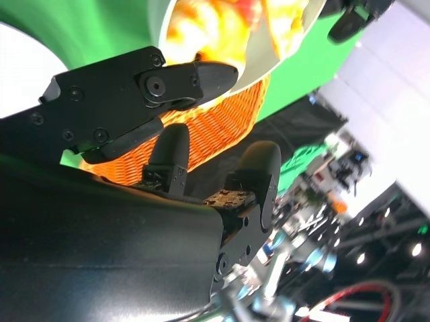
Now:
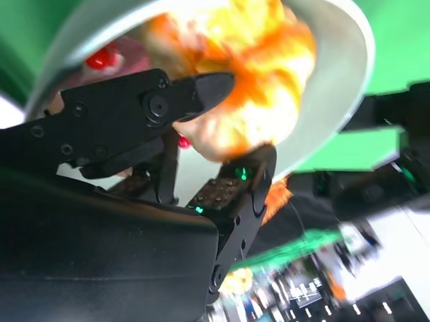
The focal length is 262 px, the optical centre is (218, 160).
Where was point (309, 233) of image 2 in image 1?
[299, 151]
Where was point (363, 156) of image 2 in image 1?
[327, 63]
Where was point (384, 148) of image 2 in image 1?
[344, 52]
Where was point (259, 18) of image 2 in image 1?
out of view
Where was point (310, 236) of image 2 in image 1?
[300, 153]
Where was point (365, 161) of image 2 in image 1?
[330, 68]
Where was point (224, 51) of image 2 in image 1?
out of view
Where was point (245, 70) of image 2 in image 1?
out of view
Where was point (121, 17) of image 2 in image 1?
out of view
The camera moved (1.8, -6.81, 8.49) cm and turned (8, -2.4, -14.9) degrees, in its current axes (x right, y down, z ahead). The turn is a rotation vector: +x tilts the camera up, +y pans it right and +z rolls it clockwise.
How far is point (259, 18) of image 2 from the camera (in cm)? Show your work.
In image 1: out of view, so can't triangulate
Depth by eye ≈ 12.4 cm
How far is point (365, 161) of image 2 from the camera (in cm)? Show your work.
In image 1: (330, 68)
Lens distortion: small
Corrected for the turn = (330, 68) rotated by (-8, 2.4, 14.9) degrees = (355, 138)
Shift in y = 138 - 161 = -23 px
Pixels from centre = 138 - 160 = -22 px
Depth = (focal length * move down - pixels from centre * move ahead) / shift = (262 * (-6.81) - (-22) * 8.49) / (-23) = (-1784.22 - (-186.78)) / (-23) = -1597.44 / (-23) = 69.5 cm
